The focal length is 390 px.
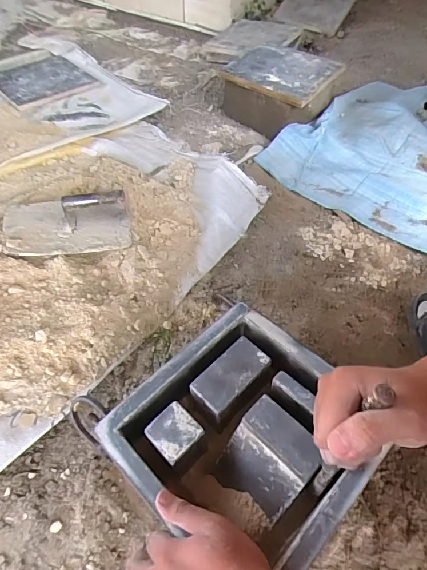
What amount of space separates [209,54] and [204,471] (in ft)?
4.006

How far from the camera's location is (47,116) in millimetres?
978

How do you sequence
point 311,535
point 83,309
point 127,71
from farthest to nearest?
point 127,71
point 83,309
point 311,535

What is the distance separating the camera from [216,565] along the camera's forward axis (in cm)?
32.3

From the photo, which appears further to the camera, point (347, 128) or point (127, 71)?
point (127, 71)

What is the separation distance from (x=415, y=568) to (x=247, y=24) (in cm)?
144.8

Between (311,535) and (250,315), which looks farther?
(250,315)

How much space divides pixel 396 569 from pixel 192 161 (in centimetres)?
78.4

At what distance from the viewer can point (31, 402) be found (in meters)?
0.549

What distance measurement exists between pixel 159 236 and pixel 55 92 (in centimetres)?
62.9

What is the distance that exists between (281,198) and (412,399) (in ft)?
2.121

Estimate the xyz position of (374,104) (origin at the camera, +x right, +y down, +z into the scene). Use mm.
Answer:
(448, -502, 1061)

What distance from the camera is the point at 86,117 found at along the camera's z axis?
0.983 metres

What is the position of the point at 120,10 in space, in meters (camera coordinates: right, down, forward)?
(-0.345, -1.019, 1.410)

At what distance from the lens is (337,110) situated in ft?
3.450

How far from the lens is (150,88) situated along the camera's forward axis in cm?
108.5

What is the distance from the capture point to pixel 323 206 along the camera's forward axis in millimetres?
835

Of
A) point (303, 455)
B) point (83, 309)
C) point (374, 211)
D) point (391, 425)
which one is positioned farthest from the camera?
point (374, 211)

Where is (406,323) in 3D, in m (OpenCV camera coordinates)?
(0.323, 0.064, 0.653)

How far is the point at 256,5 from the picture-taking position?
1324 mm

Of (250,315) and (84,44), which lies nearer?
(250,315)

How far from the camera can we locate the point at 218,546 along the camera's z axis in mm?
333

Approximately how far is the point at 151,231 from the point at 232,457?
1.414ft
